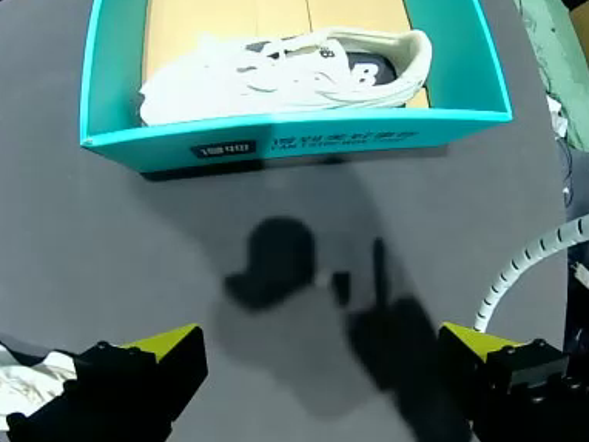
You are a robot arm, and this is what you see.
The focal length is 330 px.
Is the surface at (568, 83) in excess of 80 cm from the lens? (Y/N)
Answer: Y
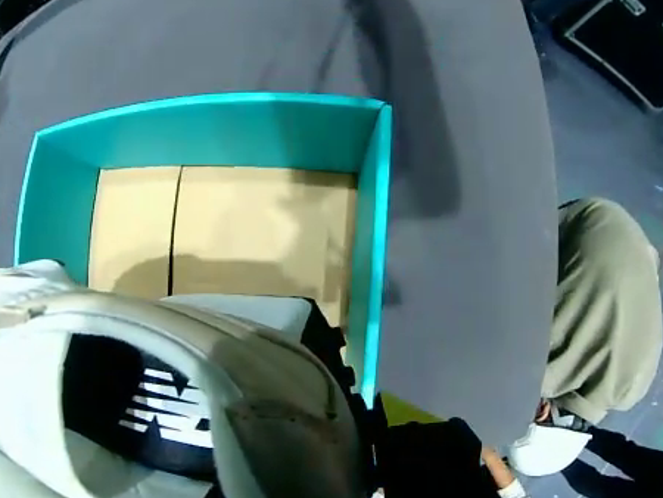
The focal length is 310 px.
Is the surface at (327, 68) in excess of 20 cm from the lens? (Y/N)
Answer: Y
